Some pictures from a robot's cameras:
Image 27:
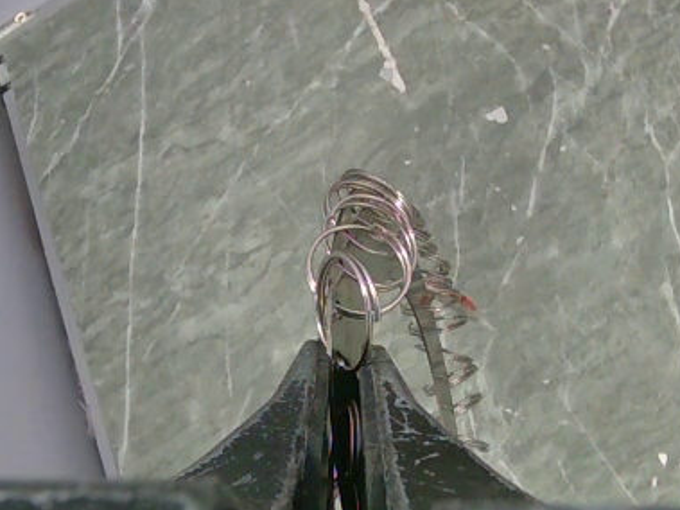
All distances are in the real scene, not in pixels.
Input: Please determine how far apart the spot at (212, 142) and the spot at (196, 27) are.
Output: I'd say 0.098 m.
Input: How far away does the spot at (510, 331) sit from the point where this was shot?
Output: Roughly 0.407 m.
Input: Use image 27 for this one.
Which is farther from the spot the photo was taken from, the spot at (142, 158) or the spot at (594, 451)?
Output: The spot at (142, 158) is farther.
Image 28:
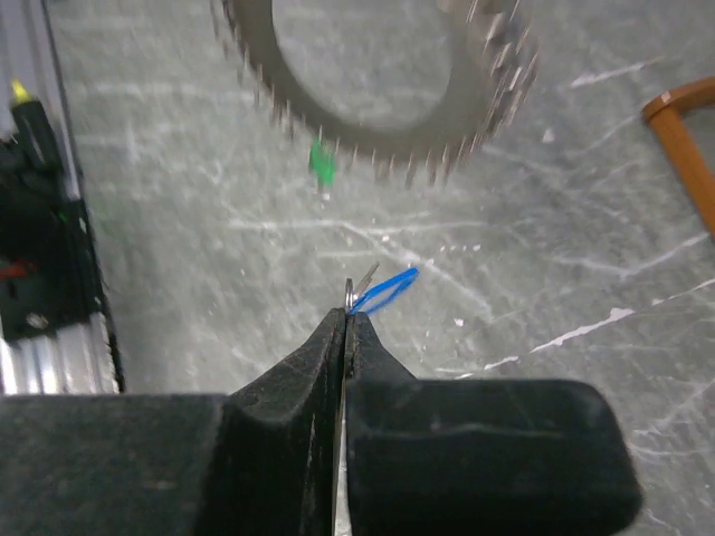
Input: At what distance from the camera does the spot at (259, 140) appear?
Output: About 0.423 m from the camera.
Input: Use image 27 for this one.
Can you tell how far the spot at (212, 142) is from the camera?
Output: It's roughly 0.505 m from the lens.
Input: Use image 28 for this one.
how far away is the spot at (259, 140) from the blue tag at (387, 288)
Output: Looks like 0.189 m.
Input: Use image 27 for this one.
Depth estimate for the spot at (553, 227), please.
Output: Around 0.414 m.
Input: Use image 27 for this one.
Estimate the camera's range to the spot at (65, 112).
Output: About 0.555 m from the camera.
